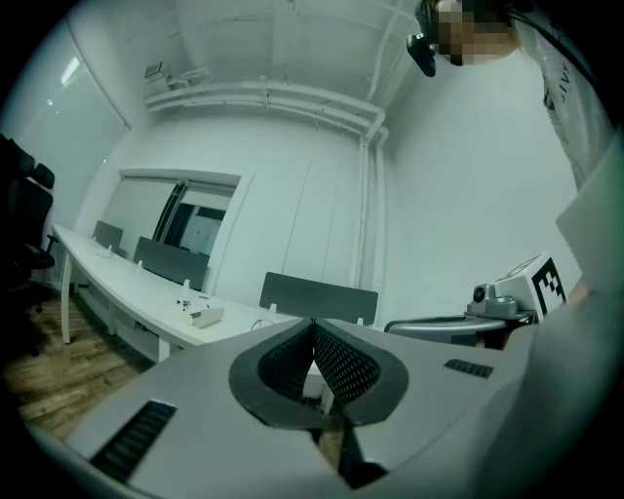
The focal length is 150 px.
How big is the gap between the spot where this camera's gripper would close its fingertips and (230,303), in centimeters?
97.4

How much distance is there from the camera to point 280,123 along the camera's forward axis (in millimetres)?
1489

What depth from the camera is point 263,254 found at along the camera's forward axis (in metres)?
1.096

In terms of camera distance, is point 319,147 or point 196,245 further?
point 319,147

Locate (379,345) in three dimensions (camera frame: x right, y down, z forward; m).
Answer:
(0.035, 0.052, 0.066)

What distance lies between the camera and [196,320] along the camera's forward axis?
38.5 cm

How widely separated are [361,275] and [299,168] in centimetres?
115.2

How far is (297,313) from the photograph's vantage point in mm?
920

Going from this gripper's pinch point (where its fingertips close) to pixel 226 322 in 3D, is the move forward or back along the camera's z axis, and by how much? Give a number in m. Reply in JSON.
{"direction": "forward", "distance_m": 0.428}

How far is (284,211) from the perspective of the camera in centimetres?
120.9

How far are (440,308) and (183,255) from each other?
1.714m

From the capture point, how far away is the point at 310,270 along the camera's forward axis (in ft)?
3.693

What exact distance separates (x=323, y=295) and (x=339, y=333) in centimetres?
92.9

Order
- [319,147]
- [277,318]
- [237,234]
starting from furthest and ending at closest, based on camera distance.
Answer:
[319,147]
[237,234]
[277,318]

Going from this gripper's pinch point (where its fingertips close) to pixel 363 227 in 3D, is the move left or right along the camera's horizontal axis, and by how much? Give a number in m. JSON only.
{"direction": "right", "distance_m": 0.409}

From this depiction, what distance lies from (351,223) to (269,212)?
28.21 inches

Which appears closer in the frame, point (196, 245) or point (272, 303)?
point (272, 303)

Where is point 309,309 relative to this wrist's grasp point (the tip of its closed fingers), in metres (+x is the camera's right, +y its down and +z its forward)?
(-0.033, 0.360, 0.827)

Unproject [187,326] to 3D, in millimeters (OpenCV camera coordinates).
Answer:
(-416, 264, 365)

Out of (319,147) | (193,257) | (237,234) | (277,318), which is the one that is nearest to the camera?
(277,318)

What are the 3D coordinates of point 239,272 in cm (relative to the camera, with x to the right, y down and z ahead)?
(-55.8, 18.8, 103.7)

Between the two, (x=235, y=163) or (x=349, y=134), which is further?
(x=349, y=134)

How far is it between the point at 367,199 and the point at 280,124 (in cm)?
141.7

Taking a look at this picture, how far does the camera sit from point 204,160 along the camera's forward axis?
47.77 inches

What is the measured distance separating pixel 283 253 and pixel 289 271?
5.64 inches

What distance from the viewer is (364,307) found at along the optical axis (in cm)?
99.0

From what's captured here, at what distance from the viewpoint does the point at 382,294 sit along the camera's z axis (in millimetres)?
1046
